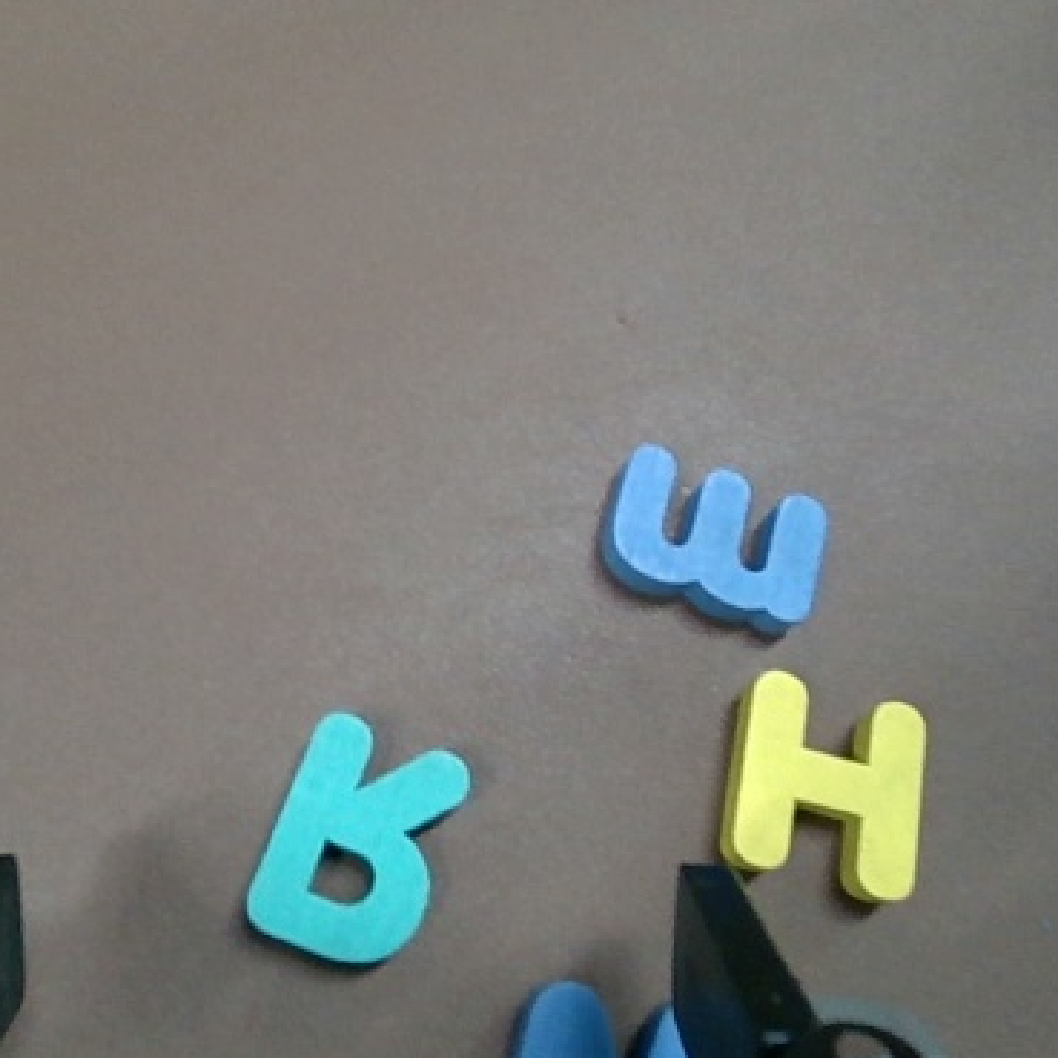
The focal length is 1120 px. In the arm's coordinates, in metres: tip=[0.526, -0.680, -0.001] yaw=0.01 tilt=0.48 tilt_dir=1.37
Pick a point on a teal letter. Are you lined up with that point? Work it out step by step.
Teal letter: at (331, 809)
Where the gripper would land: (349, 919)
Error right in the picture ~ -0.003 m
Error up in the picture ~ 0.016 m
Picture right, in the arm's axes = (cos(yaw), sin(yaw)) = (cos(0.01), sin(0.01)) = (1.000, 0.010)
Picture up, in the arm's axes = (-sin(yaw), cos(yaw)) = (-0.010, 1.000)
Move = error right * picture right + error up * picture up = -0.003 * (1.000, 0.010) + 0.016 * (-0.010, 1.000) = (-0.003, 0.016) m
New position = tip + move = (0.526, -0.680) + (-0.003, 0.016) = (0.523, -0.664) m
Distance to move = sqrt((-0.003)**2 + 0.016**2) = 0.016 m
Lined up (within 0.02 m)? 0.016 < 0.02, so yes
